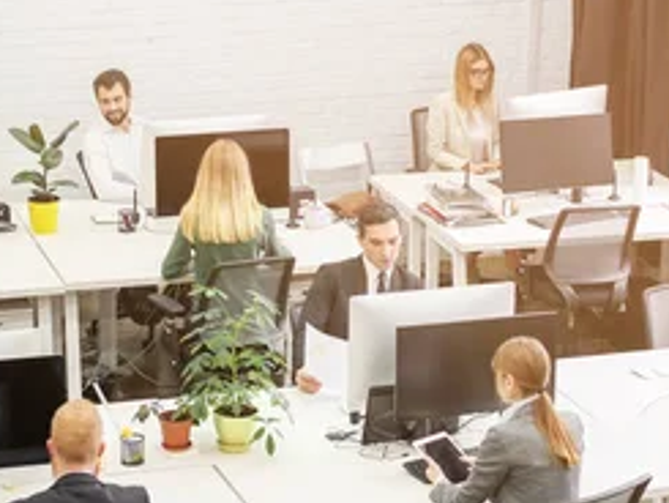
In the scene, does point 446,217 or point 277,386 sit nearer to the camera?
point 277,386

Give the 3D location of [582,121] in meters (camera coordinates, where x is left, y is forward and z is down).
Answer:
(-1.12, 9.94, -0.59)

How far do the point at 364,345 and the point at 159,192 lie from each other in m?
2.36

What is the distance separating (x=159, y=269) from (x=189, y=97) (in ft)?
6.96

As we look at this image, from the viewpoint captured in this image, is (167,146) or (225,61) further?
(225,61)

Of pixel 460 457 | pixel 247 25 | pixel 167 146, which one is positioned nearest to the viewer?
pixel 460 457

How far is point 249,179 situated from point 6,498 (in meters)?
2.16

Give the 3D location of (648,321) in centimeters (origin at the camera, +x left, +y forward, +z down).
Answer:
(-119, 836, 26)

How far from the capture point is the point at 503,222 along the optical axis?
9.87 meters

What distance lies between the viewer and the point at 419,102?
11.5 meters

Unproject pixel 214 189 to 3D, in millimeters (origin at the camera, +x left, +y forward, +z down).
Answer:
(463, 8461, -237)

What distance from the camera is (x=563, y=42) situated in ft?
38.3

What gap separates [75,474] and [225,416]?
3.78 feet

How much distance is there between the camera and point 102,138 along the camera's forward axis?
10.1m

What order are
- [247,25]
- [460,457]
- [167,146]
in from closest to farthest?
1. [460,457]
2. [167,146]
3. [247,25]

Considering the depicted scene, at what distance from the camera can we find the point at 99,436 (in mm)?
6255

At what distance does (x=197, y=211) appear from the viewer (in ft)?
27.9

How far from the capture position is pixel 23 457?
22.4ft

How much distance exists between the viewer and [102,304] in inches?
377

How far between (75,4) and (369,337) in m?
4.06

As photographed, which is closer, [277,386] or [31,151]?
[277,386]

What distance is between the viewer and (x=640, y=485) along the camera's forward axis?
665 cm

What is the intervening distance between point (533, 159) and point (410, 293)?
2653 mm
